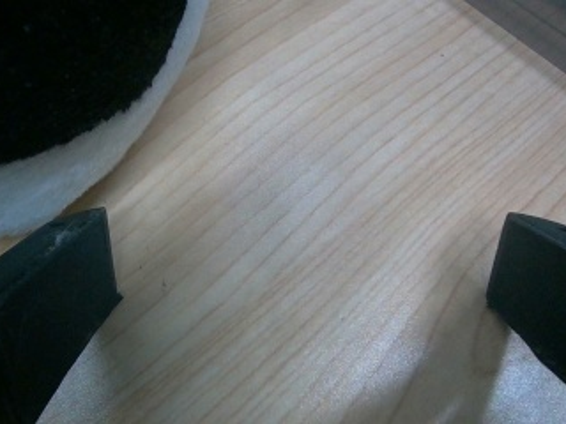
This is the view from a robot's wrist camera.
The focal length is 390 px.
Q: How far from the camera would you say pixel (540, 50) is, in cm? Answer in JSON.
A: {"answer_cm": 13.5}
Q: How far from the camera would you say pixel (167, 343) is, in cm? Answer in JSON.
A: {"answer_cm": 9.0}
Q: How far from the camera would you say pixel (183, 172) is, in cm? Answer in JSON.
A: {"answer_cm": 10.9}
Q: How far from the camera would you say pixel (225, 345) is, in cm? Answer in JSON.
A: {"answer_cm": 9.0}
